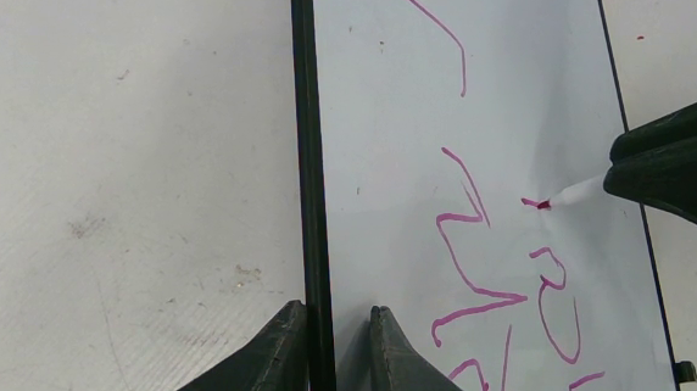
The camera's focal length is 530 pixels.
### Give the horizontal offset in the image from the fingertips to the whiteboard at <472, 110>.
Right by 5.0 centimeters.

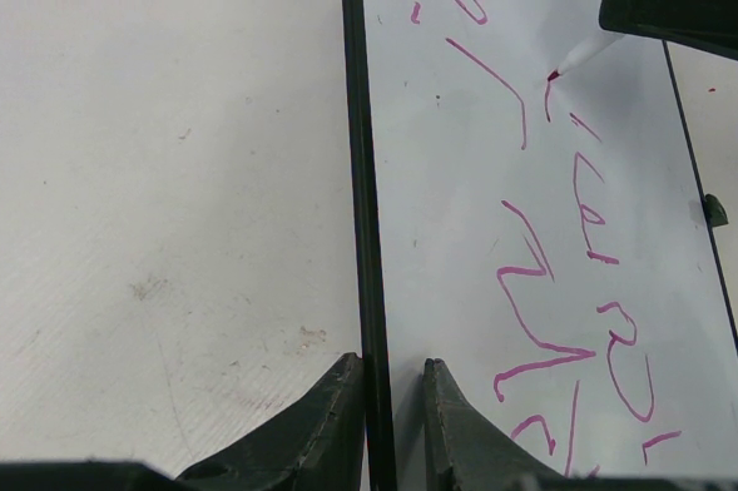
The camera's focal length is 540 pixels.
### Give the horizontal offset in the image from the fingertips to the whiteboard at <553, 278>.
Right by 5.8 centimeters.

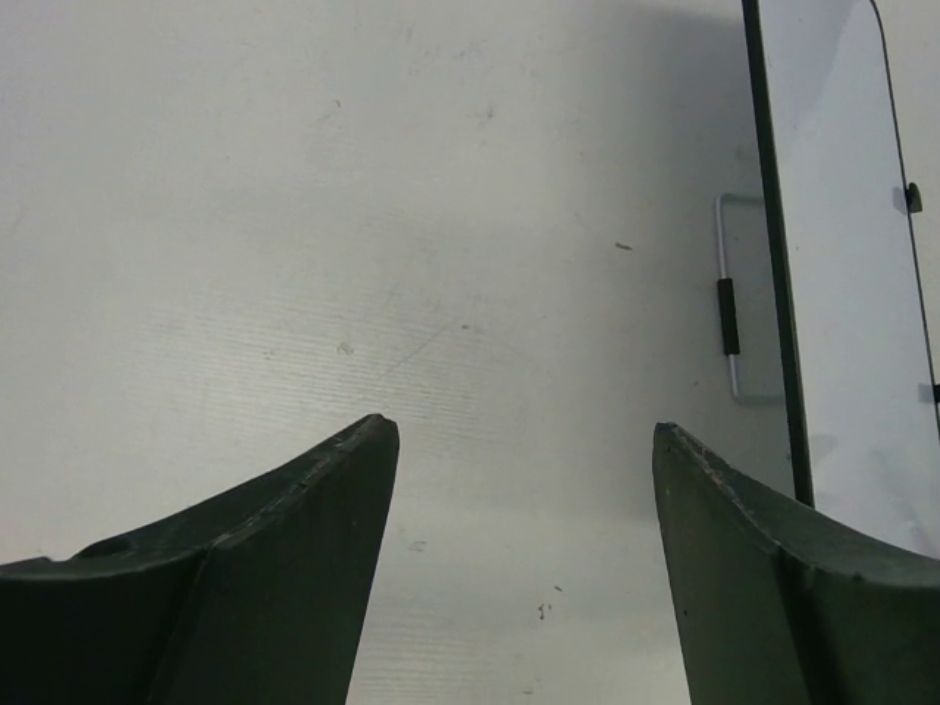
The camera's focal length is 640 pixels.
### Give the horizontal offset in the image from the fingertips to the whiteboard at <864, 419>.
Right by 19.0 centimeters.

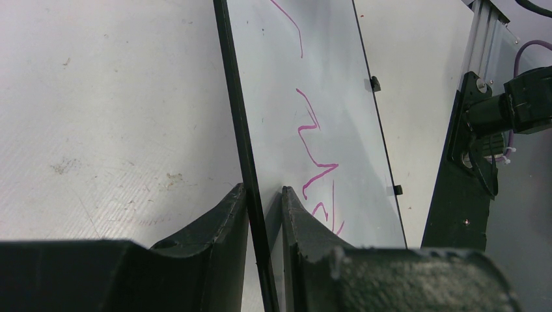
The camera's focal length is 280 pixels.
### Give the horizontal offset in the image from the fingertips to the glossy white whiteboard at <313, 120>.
Right by 3.3 centimeters.

